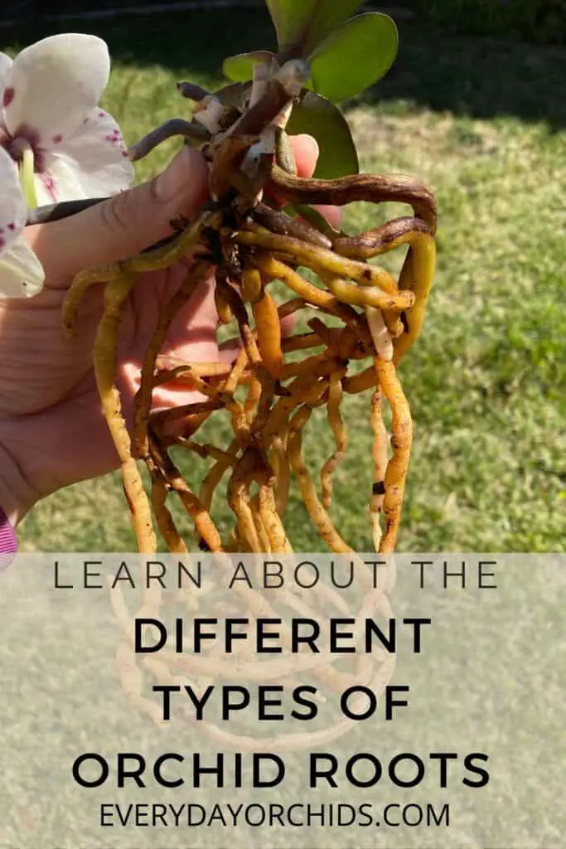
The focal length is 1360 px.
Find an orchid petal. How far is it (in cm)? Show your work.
Location: (89, 162)
Edges: (40, 202), (120, 133)
Size in pixels = √((120 - 40)² + (202 - 133)²) = 106 px
Real size ≈ 3.7 cm
Depth = focal length · real size / size in pixels = 1360 · 3.7 / 106 = 47.5 cm
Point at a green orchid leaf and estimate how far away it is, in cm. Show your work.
Location: (354, 56)
Edges: (316, 91), (392, 21)
Size in pixels = √((392 - 316)² + (91 - 21)²) = 103 px
Real size ≈ 3.7 cm
Depth = focal length · real size / size in pixels = 1360 · 3.7 / 103 = 48.9 cm
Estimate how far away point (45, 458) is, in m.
0.634
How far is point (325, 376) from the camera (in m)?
0.481
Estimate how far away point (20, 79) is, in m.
0.442
